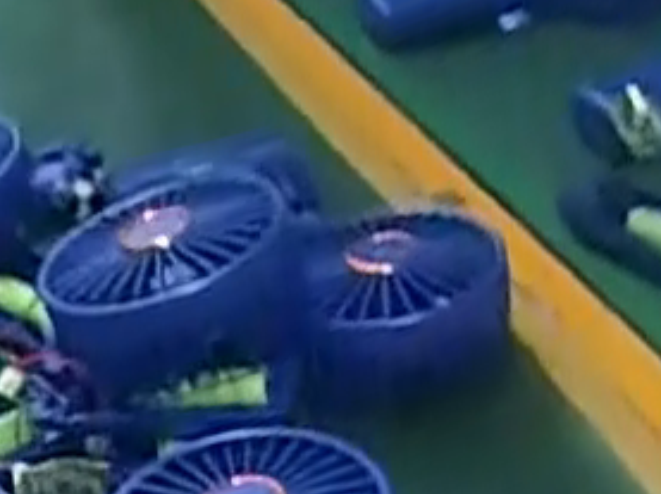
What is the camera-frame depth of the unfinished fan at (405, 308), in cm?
55.3
